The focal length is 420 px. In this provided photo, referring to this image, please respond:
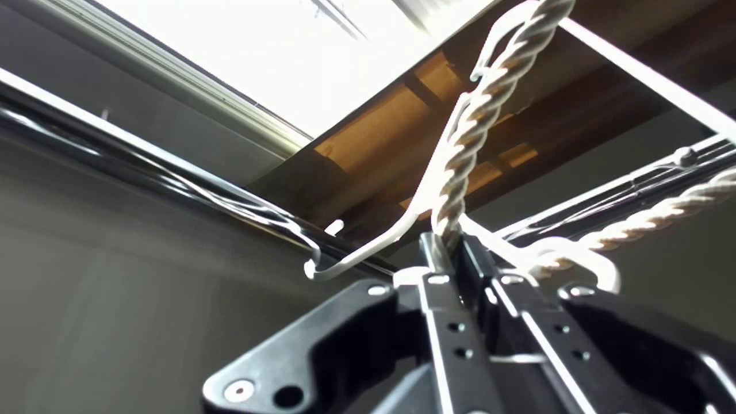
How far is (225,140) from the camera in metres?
1.048

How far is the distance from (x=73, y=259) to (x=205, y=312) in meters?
0.345

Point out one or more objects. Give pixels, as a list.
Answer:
- coat hanger (650, 83)
- rope (486, 101)

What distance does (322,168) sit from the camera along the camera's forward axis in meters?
1.035

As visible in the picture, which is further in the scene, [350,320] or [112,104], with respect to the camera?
[112,104]

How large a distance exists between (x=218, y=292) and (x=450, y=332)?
48.44 inches

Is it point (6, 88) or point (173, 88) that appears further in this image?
point (173, 88)

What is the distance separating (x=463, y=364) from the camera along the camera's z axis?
3.28 inches

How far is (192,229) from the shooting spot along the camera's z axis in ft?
3.969

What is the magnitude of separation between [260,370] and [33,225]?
1112 millimetres

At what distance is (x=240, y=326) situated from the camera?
1.238 meters

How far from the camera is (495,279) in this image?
12.6cm

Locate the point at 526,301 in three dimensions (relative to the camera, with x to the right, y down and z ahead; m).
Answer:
(0.040, 0.024, 0.110)

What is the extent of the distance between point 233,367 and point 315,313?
0.081ft

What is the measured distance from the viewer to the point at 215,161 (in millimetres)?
1090

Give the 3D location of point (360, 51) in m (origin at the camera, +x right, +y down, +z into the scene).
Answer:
(-0.028, -0.397, 1.064)

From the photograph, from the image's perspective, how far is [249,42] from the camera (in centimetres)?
103.1

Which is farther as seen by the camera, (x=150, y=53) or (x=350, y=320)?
(x=150, y=53)
